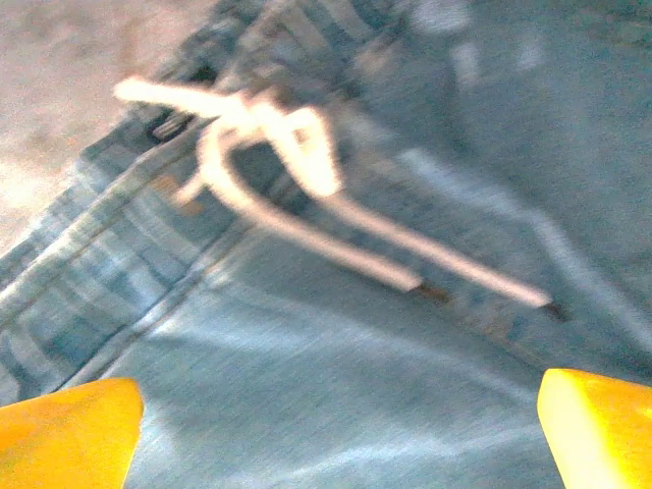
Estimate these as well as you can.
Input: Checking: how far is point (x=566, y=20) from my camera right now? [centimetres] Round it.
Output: Point (x=566, y=20) sits about 22 centimetres away.
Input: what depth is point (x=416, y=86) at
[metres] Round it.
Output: Approximately 0.21 metres.
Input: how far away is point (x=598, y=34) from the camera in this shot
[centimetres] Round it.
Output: The depth is 22 centimetres.
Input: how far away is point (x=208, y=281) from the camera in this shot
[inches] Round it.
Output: Its depth is about 7 inches.
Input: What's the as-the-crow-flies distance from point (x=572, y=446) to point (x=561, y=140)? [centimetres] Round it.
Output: That's roughly 19 centimetres.
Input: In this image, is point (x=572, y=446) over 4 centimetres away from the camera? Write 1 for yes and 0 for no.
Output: 1
